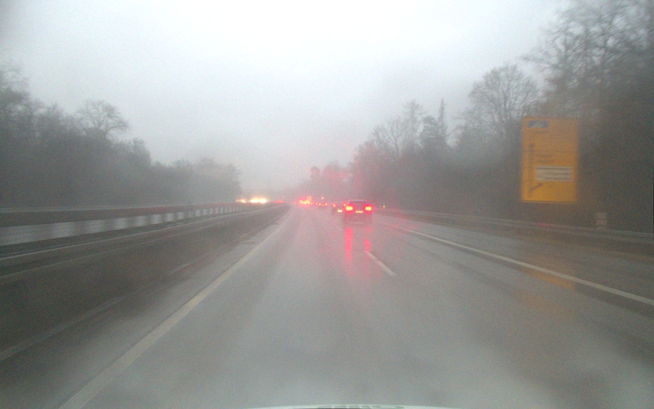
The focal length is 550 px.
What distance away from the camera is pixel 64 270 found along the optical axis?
319 inches

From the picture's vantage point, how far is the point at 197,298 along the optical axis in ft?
28.4

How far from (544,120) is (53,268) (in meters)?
22.5

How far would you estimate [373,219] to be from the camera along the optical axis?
1393 inches

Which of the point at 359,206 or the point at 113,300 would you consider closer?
the point at 113,300

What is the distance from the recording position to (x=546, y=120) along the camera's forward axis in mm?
26749

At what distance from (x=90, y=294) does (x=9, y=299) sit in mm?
893

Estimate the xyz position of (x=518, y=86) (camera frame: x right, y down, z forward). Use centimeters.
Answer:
(905, -533, 2673)

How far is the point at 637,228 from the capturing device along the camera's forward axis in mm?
25404

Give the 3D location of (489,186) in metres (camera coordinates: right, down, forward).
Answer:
(7.82, -0.71, 27.27)

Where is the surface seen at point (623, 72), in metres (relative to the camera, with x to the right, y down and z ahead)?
(13.52, -5.67, 25.50)

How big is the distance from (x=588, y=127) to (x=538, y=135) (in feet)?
7.65

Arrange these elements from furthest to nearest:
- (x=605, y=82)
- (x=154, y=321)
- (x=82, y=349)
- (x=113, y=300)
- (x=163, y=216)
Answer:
1. (x=605, y=82)
2. (x=163, y=216)
3. (x=113, y=300)
4. (x=154, y=321)
5. (x=82, y=349)

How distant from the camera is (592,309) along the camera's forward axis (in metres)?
26.0

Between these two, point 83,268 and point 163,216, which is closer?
point 83,268

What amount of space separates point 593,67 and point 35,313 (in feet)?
85.5

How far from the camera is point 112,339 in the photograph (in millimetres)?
6013

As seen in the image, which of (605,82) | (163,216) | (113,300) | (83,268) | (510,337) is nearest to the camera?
(510,337)

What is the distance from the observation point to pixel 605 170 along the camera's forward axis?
26.1 m

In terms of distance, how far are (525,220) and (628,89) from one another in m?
7.37

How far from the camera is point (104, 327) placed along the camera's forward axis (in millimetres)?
6549

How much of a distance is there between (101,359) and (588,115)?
26043 millimetres
